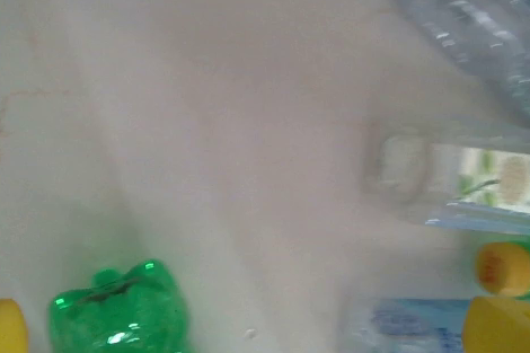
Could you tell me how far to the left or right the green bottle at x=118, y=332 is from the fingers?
1.9 in left.
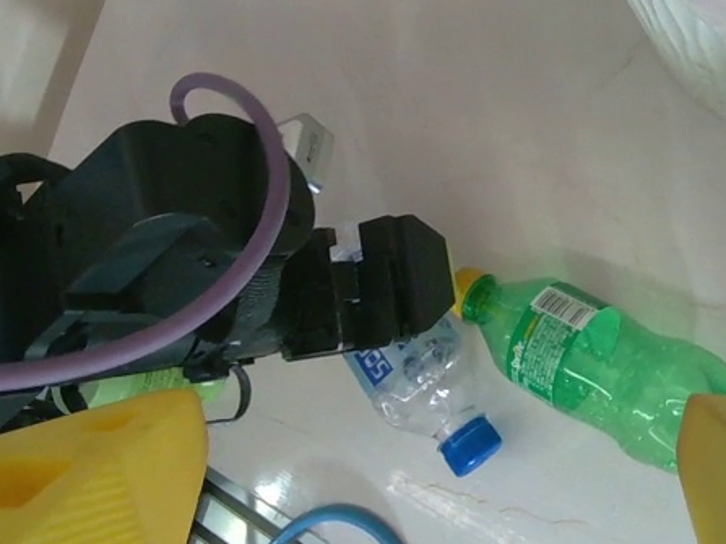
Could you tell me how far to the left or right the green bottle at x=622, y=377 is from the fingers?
3.4 in right.
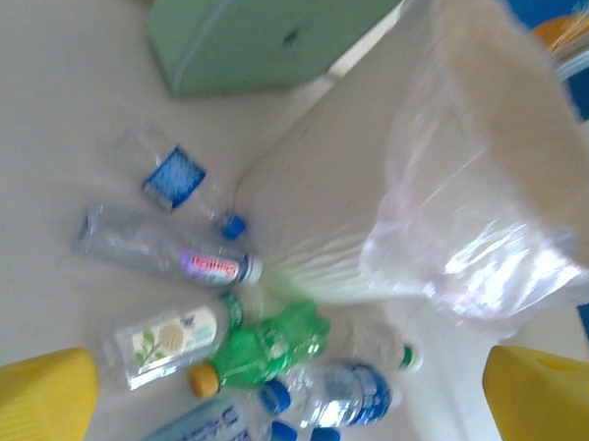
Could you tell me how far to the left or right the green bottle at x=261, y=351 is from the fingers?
0.9 in left.
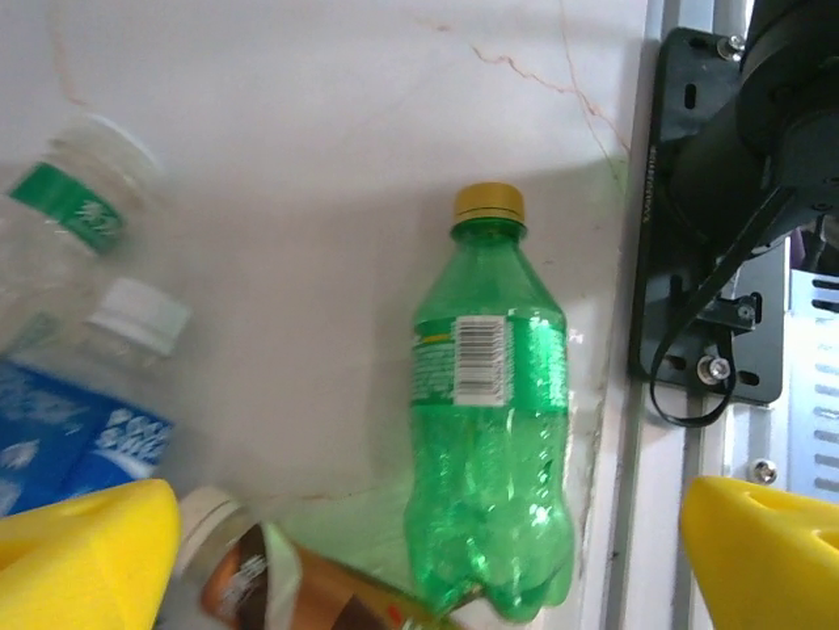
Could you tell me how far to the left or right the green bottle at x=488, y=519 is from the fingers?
0.8 in right.
